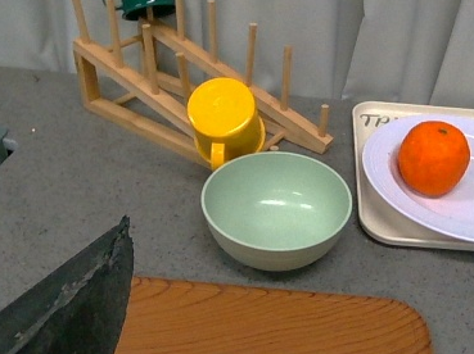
Estimate how far the orange sits to the left or right of the gripper tips.
=> 131 mm right
Tell me the along-axis distance from the gripper's tips to the orange.
=> 372 mm
